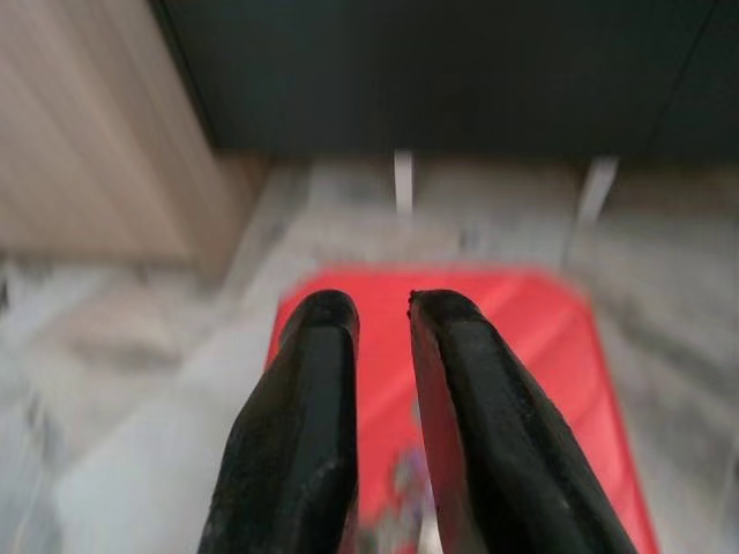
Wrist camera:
the keys at column 405, row 484 distance from viewpoint ... 0.294 m.
farthest of the point at column 185, row 28 and the point at column 393, row 200 ... The point at column 393, row 200.
spatial distance the point at column 534, row 390 to the point at column 246, row 296 ... 0.938 m.
